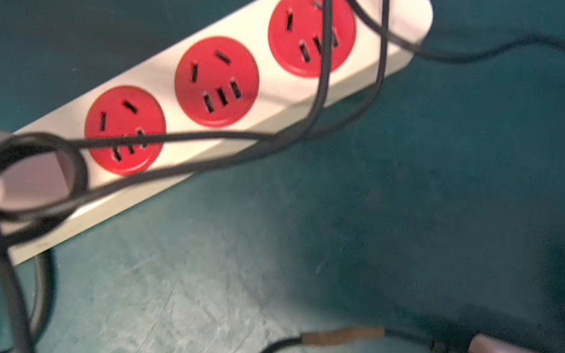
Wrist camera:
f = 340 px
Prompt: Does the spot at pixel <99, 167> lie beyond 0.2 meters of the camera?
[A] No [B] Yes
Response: [A] No

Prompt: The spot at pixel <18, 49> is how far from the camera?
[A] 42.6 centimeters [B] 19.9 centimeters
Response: [B] 19.9 centimeters

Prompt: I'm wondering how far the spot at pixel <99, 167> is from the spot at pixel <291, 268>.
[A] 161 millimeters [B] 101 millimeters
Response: [B] 101 millimeters

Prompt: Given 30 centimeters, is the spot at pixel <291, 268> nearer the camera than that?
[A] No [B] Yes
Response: [B] Yes

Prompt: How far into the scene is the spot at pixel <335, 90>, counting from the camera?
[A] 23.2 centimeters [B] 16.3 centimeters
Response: [B] 16.3 centimeters

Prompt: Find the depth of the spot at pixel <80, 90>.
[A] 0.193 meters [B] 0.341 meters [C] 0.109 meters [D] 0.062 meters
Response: [A] 0.193 meters

